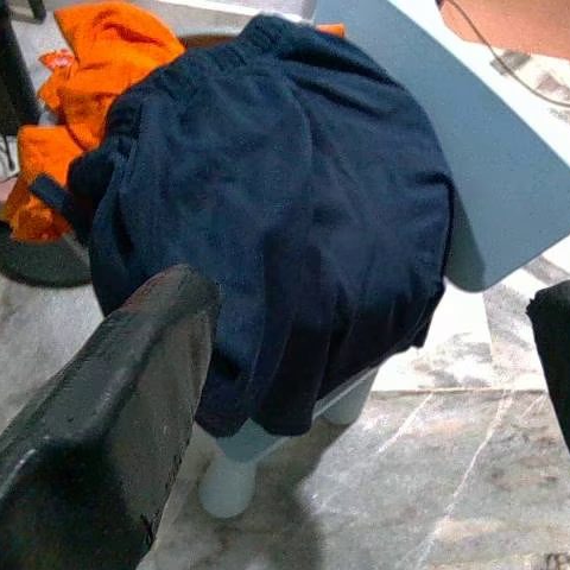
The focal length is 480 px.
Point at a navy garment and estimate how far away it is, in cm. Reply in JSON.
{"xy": [270, 163], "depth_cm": 33.3}
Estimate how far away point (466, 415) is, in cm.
97.7
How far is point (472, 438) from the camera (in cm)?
95.3
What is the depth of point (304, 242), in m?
0.317
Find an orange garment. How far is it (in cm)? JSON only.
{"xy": [119, 42], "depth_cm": 39.4}
